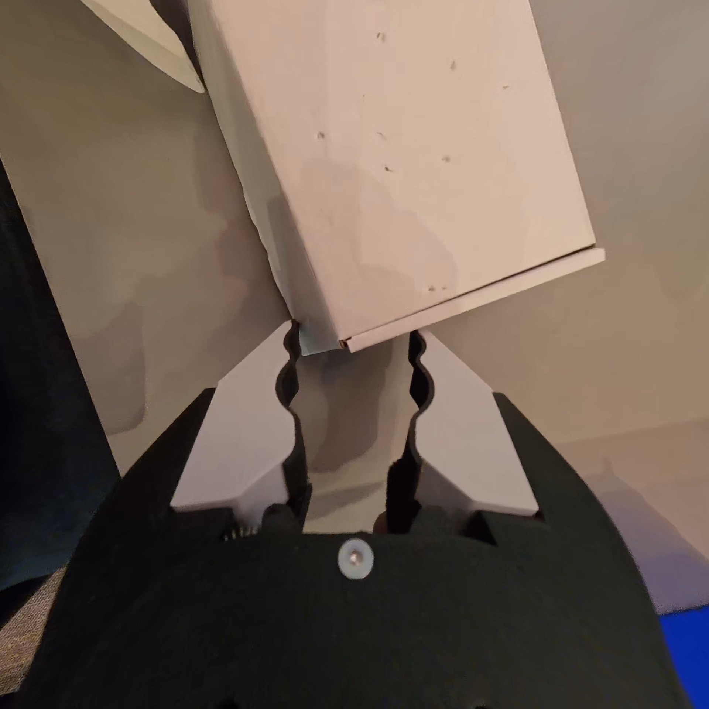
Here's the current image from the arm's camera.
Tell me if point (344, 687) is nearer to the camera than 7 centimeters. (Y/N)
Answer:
Y
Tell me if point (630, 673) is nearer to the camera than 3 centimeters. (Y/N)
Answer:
N
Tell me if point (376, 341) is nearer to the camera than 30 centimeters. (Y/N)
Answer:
Y
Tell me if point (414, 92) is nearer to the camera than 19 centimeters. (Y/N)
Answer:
Y
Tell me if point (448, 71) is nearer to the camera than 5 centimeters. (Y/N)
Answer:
N
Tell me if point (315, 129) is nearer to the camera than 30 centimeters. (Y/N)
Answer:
Y
